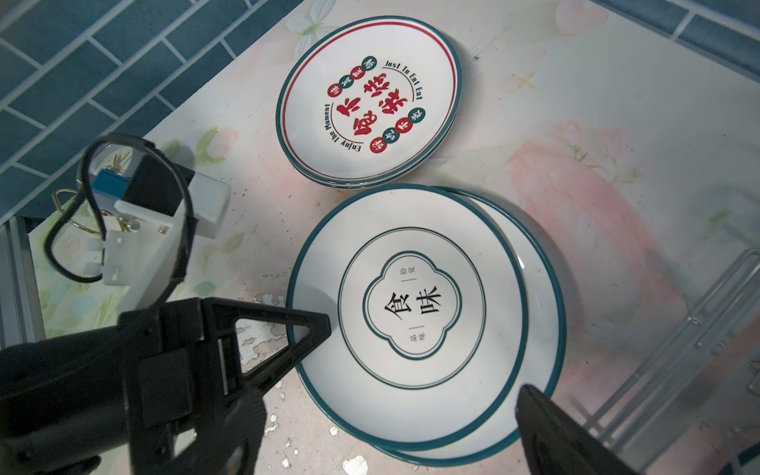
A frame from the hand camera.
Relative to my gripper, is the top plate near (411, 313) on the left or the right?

right

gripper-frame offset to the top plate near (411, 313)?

right: 2.3 centimetres, down: 5.6 centimetres, forward: 11.3 centimetres

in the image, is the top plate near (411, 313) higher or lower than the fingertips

higher

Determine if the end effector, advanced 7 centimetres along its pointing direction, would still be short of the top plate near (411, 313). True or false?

true

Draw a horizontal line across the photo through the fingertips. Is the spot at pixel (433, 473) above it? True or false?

false

